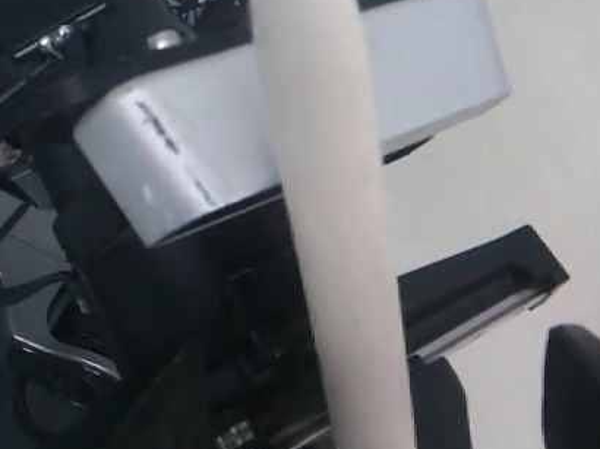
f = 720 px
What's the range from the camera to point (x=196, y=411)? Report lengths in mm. 116 mm
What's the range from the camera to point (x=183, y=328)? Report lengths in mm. 143 mm
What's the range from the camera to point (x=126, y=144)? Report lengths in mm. 102 mm
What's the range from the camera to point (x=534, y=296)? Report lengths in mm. 162 mm
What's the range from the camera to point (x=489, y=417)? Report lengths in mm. 413 mm
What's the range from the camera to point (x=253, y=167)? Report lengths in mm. 105 mm
